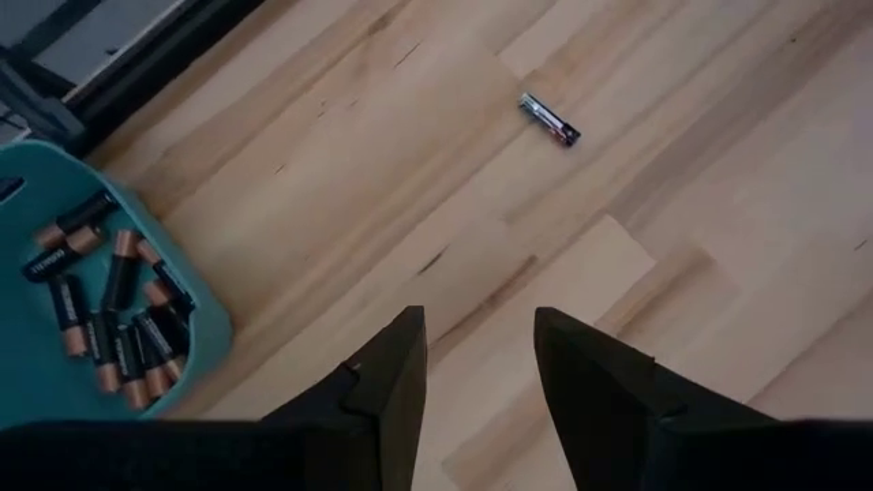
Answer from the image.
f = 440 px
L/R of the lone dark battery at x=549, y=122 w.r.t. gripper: right
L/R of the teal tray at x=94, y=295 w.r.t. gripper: left
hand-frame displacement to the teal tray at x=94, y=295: 8.7 inches left; 2.5 inches down; 5.7 inches forward
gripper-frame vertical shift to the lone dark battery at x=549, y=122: 1.4 inches up
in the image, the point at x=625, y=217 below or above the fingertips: above
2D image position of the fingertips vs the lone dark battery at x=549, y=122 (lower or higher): lower
